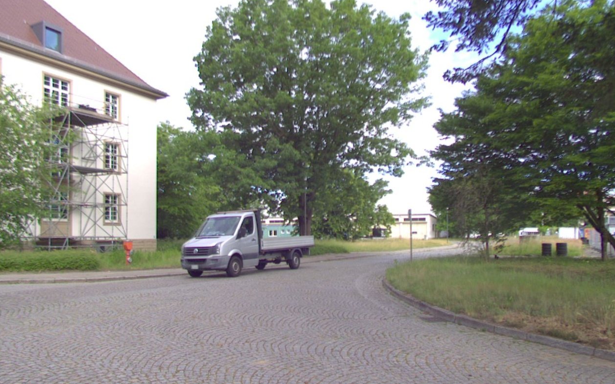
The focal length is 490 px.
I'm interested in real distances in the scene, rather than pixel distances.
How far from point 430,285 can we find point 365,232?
48.0 metres

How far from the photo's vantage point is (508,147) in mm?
20556

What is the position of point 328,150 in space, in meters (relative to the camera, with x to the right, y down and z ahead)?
(1.37, -2.71, 33.11)

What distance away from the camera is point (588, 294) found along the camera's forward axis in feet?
33.4

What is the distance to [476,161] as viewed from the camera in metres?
23.5

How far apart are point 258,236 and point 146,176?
21503 millimetres

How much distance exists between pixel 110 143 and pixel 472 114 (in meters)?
23.8

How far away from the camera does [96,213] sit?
32484 mm

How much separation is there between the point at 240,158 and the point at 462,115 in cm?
1243

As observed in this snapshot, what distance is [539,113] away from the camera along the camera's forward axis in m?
21.0

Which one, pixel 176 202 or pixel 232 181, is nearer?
pixel 232 181

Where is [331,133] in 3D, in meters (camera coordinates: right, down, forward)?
(1.52, -3.70, 32.46)

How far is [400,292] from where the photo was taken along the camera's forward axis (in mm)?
12990

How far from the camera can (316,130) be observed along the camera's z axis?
34.1 metres

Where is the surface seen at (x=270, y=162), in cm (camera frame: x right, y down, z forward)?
(-223, -171, 2929)

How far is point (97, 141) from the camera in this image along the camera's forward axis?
3286 cm

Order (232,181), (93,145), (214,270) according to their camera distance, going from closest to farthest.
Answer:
(214,270)
(232,181)
(93,145)

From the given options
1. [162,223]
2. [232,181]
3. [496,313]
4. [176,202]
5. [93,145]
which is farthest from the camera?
[162,223]

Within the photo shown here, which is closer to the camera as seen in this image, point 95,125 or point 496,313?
point 496,313

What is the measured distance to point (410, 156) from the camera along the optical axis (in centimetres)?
3311

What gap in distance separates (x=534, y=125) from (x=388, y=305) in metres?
12.7

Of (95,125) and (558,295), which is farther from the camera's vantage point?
(95,125)

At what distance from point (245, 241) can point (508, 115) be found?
39.3 feet
